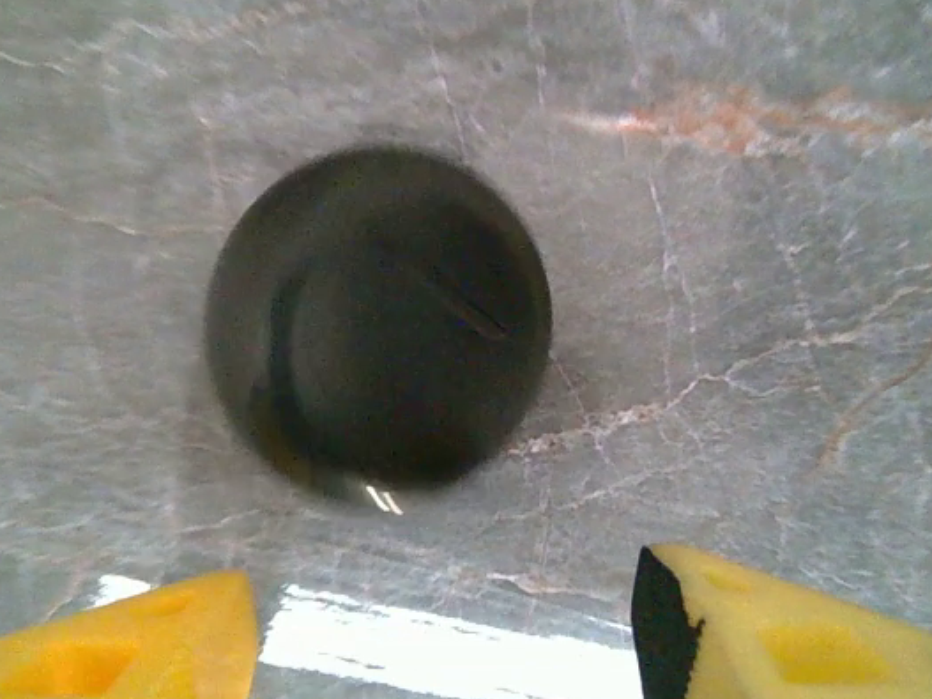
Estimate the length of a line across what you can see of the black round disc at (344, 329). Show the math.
Real size ≈ 5.5 cm
Opposite edges: (207, 364), (545, 279)
Apparent size = √((545 − 207)² + (364 − 279)²) = 349 px
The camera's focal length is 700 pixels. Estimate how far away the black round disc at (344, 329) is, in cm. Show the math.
Distance = focal length × real size / apparent size = 700 × 5.5 / 349 = 11.0 cm
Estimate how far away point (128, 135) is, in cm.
10.6
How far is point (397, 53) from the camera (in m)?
0.107
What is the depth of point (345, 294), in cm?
10.3
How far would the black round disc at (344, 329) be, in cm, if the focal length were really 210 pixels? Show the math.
Distance = focal length × real size / apparent size = 210 × 5.5 / 349 = 3.3 cm
